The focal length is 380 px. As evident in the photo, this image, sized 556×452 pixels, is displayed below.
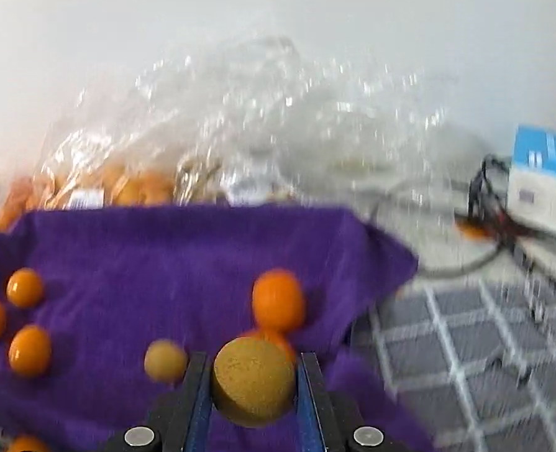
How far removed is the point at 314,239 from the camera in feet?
0.956

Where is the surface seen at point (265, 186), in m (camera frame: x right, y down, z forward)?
(-0.011, -0.035, 0.334)

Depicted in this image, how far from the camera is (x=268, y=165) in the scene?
34.1cm

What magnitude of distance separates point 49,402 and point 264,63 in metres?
0.367

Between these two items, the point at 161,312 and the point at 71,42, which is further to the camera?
the point at 71,42

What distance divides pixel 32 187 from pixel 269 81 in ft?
0.990

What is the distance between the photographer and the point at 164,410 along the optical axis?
0.271 feet

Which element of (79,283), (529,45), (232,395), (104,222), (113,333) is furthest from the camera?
(529,45)

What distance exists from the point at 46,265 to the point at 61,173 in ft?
0.401

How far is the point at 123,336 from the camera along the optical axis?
24.6 cm

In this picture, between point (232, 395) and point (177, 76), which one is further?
point (177, 76)

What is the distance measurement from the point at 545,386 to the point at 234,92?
373 mm

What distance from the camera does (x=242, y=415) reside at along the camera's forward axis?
100 millimetres

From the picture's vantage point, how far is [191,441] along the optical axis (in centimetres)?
7.3

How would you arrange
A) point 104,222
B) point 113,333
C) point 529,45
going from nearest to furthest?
point 113,333
point 104,222
point 529,45

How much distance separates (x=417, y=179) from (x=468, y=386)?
22.1 cm

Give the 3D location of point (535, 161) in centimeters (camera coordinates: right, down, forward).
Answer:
(24.5, -6.7, 30.2)

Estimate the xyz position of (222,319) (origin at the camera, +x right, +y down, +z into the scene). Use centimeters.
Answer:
(-3.8, 6.3, 25.4)

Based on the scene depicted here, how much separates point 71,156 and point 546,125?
596 millimetres

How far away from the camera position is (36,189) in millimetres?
387

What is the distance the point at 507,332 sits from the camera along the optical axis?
8.35 inches

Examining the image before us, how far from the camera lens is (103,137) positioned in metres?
0.389

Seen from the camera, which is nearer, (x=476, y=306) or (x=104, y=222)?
(x=476, y=306)
